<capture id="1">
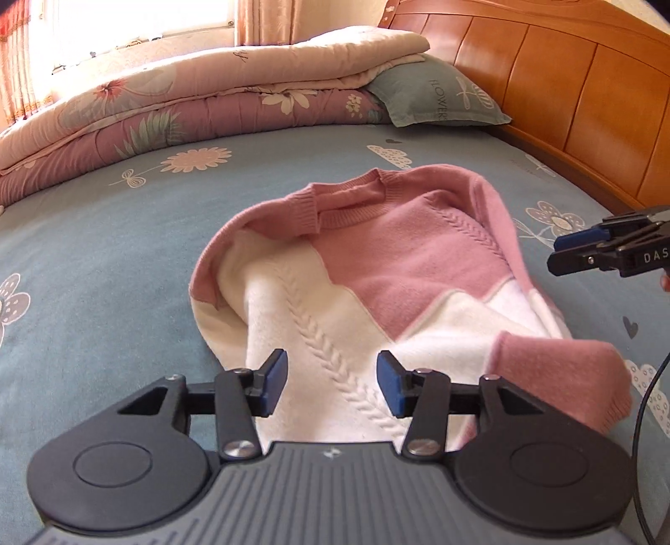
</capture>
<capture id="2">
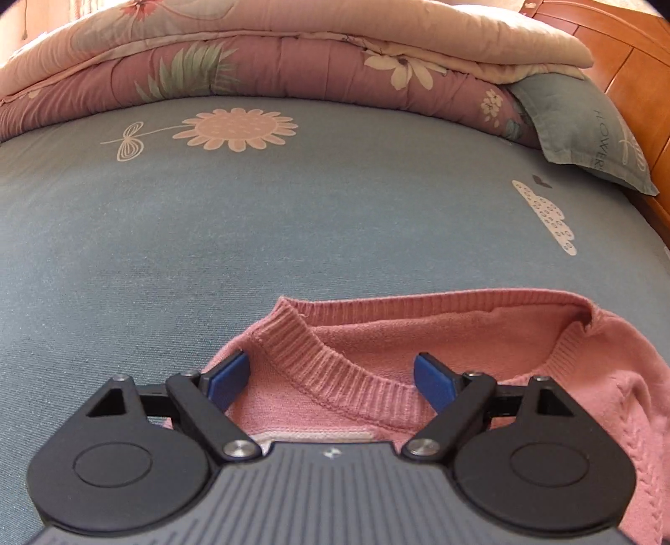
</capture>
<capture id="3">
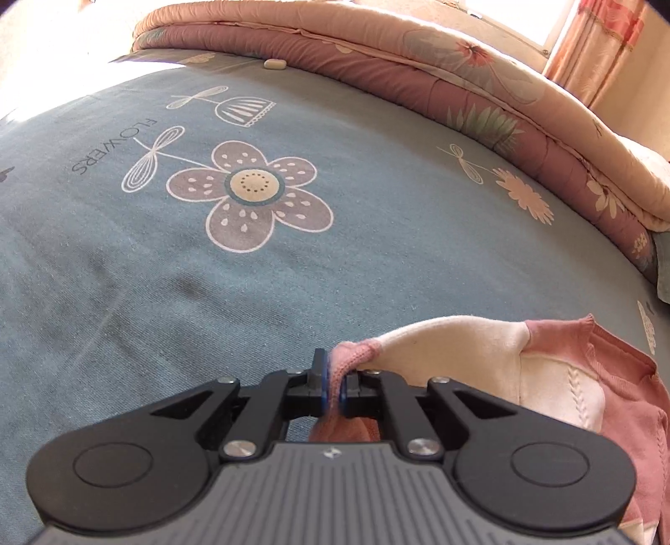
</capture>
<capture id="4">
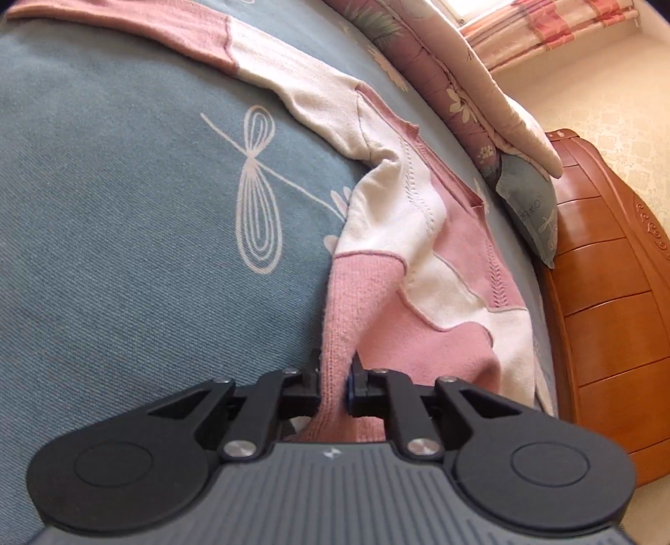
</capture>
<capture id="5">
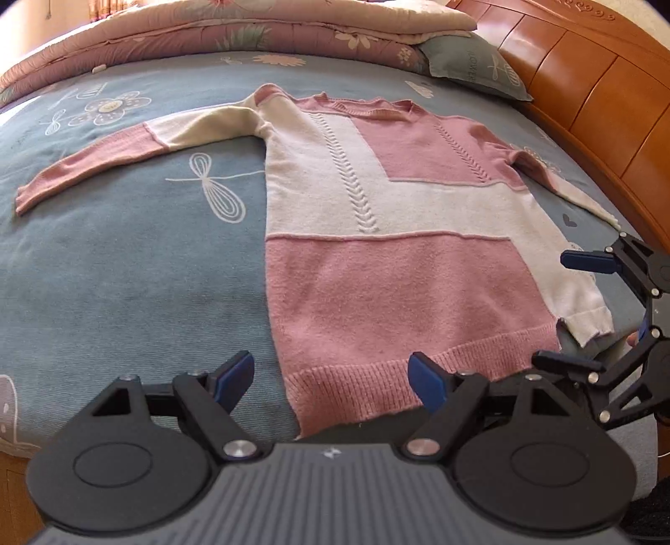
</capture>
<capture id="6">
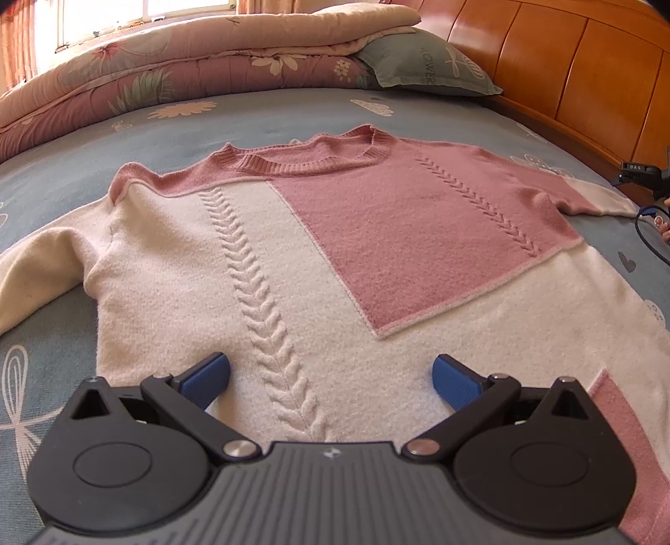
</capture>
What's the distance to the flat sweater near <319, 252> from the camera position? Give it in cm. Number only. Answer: 21.2
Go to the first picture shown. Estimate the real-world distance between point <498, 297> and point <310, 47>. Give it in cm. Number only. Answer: 76.2
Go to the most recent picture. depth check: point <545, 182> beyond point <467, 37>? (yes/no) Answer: no
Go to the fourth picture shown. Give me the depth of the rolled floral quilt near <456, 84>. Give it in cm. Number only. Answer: 73.8
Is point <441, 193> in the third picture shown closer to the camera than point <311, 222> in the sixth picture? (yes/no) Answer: no
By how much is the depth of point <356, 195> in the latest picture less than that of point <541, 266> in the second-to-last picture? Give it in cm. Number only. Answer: 5.3
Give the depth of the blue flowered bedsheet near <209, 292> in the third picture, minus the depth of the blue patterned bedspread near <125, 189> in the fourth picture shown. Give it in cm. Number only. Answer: 9.7
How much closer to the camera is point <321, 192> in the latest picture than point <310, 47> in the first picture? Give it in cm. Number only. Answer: 36.5
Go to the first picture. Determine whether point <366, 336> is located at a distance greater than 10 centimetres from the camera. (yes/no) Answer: yes
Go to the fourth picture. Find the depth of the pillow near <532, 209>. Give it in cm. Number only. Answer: 84.2
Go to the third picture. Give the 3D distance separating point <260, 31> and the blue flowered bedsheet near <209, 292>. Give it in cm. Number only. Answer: 71.0
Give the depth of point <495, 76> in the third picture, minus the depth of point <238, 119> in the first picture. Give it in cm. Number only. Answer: -17.7
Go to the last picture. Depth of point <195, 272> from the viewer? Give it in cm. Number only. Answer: 19.0
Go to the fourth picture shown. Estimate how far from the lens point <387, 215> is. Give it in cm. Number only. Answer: 27.3
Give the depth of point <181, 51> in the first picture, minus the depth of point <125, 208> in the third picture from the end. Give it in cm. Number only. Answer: 138.1
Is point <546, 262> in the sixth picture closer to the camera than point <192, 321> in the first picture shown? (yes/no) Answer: yes
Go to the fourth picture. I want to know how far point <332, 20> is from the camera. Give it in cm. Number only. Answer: 49.6
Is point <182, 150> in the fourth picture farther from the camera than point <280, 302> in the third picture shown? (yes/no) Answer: no
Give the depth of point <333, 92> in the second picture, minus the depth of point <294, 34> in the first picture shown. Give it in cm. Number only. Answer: -124.4
